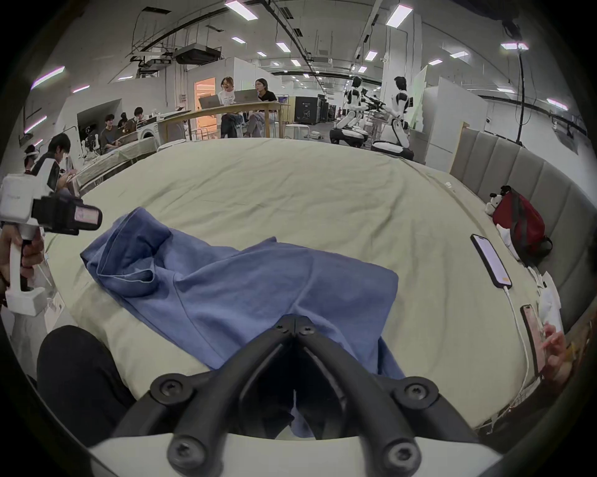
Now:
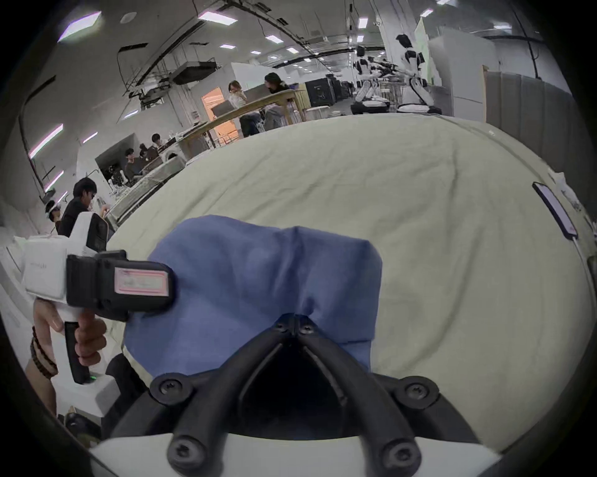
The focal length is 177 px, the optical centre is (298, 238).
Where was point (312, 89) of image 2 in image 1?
[300, 105]
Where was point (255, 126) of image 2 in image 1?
[234, 127]
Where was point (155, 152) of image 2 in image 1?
[134, 126]
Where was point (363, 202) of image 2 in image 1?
[293, 229]
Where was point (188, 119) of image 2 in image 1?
[175, 101]
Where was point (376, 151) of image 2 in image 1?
[325, 184]
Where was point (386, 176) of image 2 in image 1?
[322, 209]
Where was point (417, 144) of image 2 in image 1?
[366, 184]
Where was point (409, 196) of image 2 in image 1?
[335, 230]
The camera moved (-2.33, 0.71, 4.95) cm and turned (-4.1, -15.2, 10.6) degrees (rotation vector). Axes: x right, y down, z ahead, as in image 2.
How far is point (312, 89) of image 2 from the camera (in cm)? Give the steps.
Match in image 1: (300, 105)
Lens distortion: too large to triangulate
Estimated depth ≈ 567.8 cm
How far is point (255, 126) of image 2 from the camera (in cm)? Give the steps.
Match in image 1: (234, 127)
Lens distortion: too large to triangulate
Estimated depth ≈ 227.0 cm
